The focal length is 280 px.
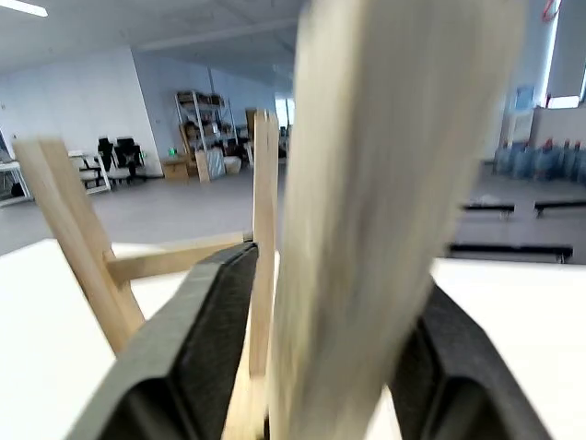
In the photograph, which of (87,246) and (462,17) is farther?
(87,246)

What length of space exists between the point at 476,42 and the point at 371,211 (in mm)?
32

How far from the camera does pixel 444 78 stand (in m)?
0.046

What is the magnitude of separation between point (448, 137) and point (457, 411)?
52 millimetres

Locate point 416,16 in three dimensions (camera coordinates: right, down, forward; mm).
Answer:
(19, -31, 44)

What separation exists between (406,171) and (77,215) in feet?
0.502

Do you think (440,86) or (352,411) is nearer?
(440,86)

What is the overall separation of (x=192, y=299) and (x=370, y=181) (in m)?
0.046

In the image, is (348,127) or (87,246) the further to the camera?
(87,246)

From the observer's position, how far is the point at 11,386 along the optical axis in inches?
11.36

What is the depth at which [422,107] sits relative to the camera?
4.8 cm

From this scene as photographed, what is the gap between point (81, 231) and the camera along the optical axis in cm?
14.1

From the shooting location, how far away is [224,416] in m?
0.069

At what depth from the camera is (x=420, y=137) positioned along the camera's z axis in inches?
1.95

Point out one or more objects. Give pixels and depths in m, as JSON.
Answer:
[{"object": "held leg", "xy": [367, 183], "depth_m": 0.053}]

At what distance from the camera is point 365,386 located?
65 mm

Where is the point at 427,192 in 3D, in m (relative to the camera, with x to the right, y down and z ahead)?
(0.026, -0.005, 0.053)

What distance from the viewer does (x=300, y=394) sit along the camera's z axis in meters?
0.067
